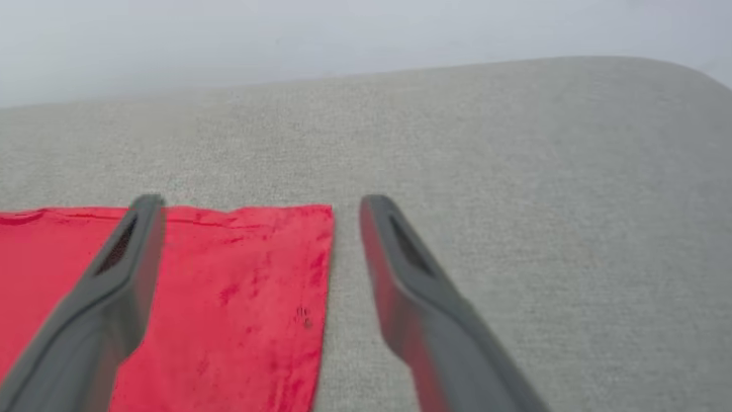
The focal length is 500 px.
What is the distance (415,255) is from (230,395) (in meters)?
0.170

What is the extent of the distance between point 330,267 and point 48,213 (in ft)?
0.665

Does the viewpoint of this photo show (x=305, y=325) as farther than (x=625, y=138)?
No

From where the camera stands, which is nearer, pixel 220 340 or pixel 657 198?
pixel 220 340

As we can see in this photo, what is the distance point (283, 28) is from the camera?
607 millimetres

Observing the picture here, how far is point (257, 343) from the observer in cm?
24.3

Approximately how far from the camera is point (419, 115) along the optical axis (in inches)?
15.83

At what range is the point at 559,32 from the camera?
2.120 ft

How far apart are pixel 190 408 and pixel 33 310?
0.384ft

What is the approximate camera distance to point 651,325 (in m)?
0.269

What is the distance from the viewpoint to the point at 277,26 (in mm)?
604

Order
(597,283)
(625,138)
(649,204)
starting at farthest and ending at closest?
(625,138) > (649,204) > (597,283)

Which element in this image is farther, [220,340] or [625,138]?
[625,138]

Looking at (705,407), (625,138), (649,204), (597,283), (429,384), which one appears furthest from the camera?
(625,138)

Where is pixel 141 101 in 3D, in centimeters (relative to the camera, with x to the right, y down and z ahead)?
(-22.0, -10.3, 45.2)

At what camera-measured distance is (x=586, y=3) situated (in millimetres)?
624

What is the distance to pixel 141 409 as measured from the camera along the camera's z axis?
0.217 m

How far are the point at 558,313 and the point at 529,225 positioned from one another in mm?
60

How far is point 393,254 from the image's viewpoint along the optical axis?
3.55 inches

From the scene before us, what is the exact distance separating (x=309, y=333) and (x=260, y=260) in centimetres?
5.5

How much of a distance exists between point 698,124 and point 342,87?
0.867ft

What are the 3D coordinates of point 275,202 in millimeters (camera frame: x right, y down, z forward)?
(-59, -2, 320)

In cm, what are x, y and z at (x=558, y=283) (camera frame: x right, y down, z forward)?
(9.7, 4.0, 28.2)
